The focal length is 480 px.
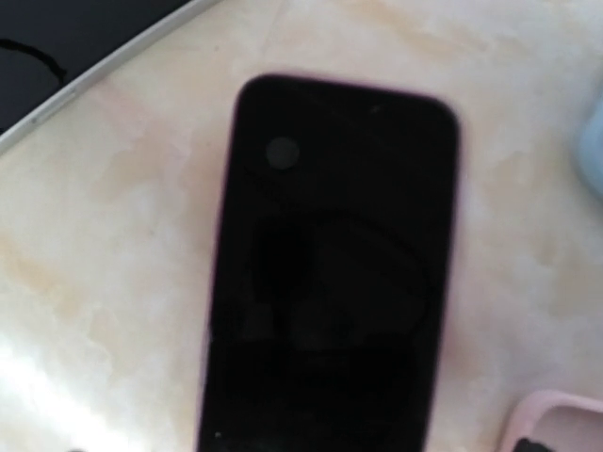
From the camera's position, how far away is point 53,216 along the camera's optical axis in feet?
0.479

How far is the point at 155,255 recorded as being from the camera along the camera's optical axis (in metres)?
0.147

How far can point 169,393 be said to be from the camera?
14.4 centimetres

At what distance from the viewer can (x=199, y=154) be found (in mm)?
150

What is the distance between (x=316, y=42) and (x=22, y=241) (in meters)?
0.118

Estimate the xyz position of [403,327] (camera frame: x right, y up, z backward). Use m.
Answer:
(0.034, -0.032, -0.148)

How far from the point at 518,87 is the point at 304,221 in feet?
0.298

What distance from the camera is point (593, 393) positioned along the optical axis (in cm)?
15.1

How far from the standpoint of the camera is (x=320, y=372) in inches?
5.71

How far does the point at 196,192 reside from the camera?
0.149 m

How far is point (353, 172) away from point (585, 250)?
0.289 feet

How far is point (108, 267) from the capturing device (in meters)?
0.146

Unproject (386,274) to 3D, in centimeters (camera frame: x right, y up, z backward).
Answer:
(2.8, -1.5, -14.9)

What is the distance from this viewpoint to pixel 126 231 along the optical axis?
0.482 ft

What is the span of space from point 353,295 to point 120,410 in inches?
3.27

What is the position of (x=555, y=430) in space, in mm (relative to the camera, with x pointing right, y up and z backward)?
(91, -72, -149)

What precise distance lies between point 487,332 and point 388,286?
3.8cm

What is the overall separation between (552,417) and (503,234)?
0.222 feet
